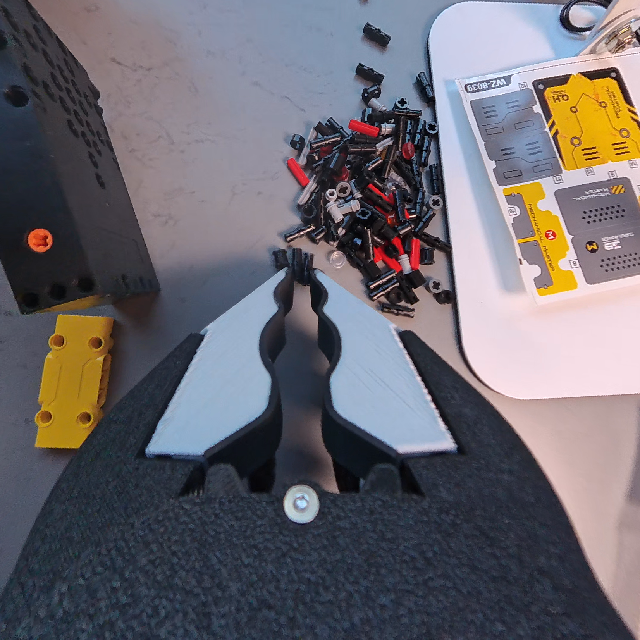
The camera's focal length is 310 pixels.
From this vantage point, how far off is the spot at (x=88, y=465)? No need to be exact. Use a full sentence.

The camera is separated from the spot at (x=88, y=465) by 6 centimetres.

What's the camera depth reading for the spot at (x=623, y=191)? No need to be exact. Use a full sentence.

The camera sees the spot at (x=623, y=191) at a depth of 17 centimetres.

distance from camera to the spot at (x=241, y=92)? No need to be exact. Use a full sentence.

The depth of the spot at (x=241, y=92) is 16 centimetres.

How far off is the spot at (x=332, y=486) from whoever took this picture? No need to be exact. Use a full sentence.

The spot at (x=332, y=486) has a depth from the camera of 15 centimetres.

Please tell me the depth of the spot at (x=540, y=332) as seen from the camera. No need to be exact. Use a full sentence.

From the viewpoint of this photo, the spot at (x=540, y=332) is 17 centimetres away.

